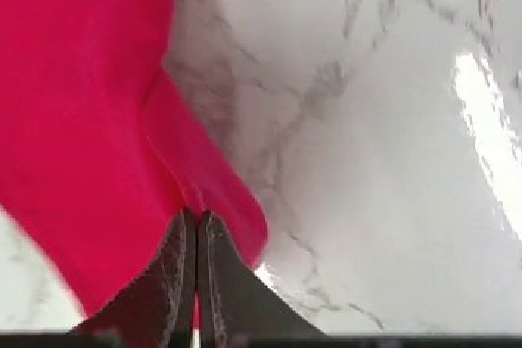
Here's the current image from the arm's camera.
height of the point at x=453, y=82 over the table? 0.0 cm
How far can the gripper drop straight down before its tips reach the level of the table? 10.1 cm
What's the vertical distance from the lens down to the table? 23.6 cm
